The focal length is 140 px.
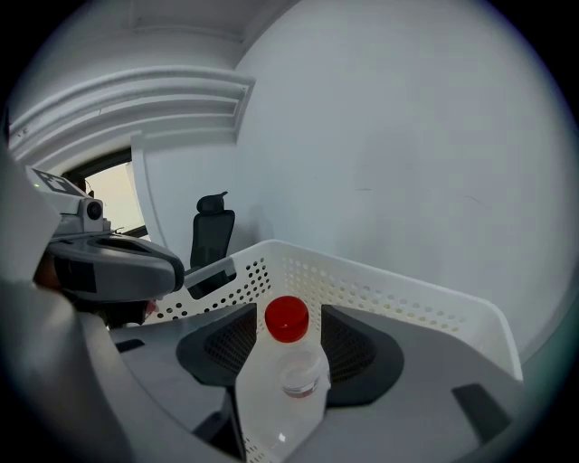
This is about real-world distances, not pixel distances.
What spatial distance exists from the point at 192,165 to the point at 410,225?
66.80 inches

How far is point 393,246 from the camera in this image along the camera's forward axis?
0.53 metres

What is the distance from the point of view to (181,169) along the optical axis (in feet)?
3.38

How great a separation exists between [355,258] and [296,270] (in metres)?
0.57

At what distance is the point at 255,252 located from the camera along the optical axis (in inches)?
9.18

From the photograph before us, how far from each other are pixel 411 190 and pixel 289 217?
2.462 feet

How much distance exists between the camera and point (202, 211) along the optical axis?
1.05m

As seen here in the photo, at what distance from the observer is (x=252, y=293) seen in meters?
0.24

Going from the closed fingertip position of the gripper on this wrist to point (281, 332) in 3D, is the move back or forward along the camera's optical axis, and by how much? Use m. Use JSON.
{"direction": "back", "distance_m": 0.025}

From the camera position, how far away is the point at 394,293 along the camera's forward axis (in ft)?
0.42

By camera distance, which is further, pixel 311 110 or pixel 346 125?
pixel 311 110

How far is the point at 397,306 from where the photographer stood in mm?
127

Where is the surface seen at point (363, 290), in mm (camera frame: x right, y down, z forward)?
(97, 70, 159)

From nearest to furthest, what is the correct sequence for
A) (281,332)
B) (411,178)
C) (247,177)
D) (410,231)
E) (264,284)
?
(281,332) < (264,284) < (411,178) < (410,231) < (247,177)

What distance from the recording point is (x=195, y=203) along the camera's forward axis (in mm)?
1207

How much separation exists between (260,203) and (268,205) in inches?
5.11

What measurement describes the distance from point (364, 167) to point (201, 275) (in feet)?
2.23

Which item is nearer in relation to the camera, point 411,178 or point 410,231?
point 411,178

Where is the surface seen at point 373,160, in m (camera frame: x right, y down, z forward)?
(0.358, -0.323, 0.483)

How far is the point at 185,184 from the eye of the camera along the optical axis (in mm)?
1091

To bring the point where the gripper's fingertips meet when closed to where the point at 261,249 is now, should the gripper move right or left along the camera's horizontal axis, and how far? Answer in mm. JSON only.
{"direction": "left", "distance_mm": 40}

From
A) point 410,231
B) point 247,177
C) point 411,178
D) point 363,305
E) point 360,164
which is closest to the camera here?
point 363,305

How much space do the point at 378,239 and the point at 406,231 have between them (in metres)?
0.13

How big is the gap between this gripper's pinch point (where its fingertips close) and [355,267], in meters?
0.11

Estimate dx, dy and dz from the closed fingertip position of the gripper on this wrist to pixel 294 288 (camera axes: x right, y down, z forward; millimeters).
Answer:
(19, 46, 149)

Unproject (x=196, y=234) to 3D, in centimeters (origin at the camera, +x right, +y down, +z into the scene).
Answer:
(-80.0, -1.9, 107.0)

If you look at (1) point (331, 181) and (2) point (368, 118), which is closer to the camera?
(2) point (368, 118)
